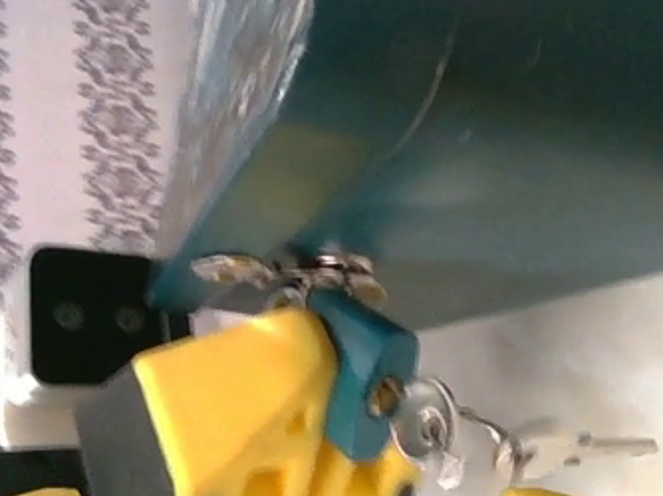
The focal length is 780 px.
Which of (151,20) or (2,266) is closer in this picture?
(2,266)

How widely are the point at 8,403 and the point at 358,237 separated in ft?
0.42

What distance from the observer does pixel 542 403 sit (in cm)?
22.4

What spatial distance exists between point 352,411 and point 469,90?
72mm

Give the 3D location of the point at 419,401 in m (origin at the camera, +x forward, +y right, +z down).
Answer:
(0.131, 0.015, 0.025)

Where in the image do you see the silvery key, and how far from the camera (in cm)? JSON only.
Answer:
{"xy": [421, 419], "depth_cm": 13.0}

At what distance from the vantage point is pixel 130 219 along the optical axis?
0.73 metres

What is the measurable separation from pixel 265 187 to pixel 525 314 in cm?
13.9

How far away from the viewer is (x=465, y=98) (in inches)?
3.18

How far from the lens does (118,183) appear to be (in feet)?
2.38

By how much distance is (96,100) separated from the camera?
0.72 metres

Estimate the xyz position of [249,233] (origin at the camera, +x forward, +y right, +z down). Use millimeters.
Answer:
(134, -14, -3)

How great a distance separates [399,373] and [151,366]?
0.158ft

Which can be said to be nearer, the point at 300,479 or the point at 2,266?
the point at 300,479

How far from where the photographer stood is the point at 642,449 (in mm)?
179

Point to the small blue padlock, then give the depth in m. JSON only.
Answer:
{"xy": [362, 364], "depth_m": 0.135}

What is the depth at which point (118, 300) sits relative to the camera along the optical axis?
0.726 ft

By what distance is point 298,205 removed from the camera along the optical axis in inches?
4.55

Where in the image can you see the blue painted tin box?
(584,6)

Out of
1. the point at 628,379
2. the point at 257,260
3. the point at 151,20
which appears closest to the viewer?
the point at 257,260
